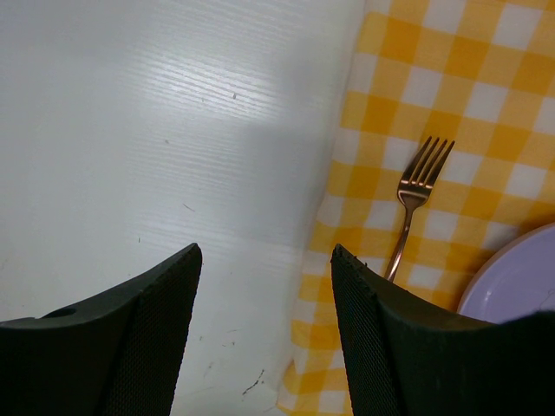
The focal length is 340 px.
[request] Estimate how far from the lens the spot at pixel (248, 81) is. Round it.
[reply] Around 25 centimetres
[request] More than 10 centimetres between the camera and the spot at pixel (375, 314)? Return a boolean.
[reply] False
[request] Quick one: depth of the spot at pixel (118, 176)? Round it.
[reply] Around 28 centimetres
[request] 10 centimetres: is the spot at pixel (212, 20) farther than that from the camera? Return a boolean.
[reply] True
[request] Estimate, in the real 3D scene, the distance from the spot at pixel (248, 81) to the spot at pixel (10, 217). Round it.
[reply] Around 24 centimetres
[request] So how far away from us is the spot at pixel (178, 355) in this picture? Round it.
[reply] Around 12 centimetres
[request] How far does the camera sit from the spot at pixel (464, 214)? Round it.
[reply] Around 28 centimetres
